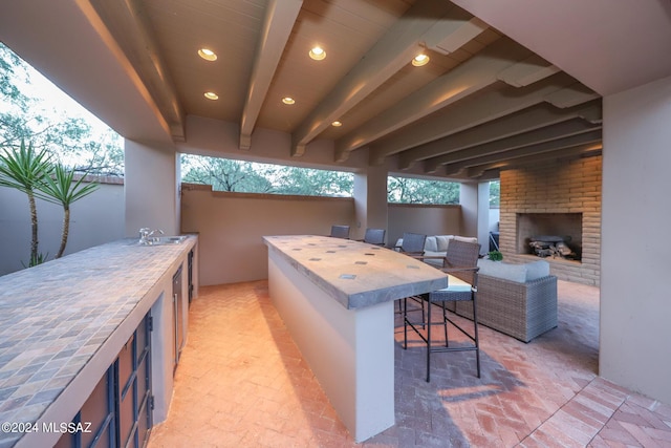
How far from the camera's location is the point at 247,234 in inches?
177

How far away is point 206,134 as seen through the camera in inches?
144

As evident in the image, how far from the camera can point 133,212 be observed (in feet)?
10.1

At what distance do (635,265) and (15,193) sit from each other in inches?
234

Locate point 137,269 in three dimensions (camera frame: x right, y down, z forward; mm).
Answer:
(-1147, 262, 1403)

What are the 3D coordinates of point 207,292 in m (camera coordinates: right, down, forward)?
(-2.05, 1.09, 3.86)

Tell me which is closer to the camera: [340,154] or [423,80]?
[423,80]

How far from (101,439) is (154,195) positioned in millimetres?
3101

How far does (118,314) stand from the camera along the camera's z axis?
2.66 feet

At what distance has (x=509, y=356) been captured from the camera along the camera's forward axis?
6.82 feet

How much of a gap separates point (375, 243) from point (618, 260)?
2288mm

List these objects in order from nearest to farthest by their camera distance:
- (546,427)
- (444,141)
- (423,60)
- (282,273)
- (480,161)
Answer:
(546,427), (423,60), (282,273), (444,141), (480,161)

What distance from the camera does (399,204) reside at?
6.22m

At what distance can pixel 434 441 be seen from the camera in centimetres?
130

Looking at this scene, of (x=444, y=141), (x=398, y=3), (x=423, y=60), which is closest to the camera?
(x=398, y=3)

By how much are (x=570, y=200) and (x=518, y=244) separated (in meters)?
1.30

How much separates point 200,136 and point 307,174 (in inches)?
204

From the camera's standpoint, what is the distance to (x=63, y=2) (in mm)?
1145

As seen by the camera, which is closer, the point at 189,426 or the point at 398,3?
the point at 189,426

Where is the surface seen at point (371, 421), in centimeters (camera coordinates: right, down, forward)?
(19, 106, 130)

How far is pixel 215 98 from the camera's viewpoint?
300 cm

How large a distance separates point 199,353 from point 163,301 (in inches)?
41.1
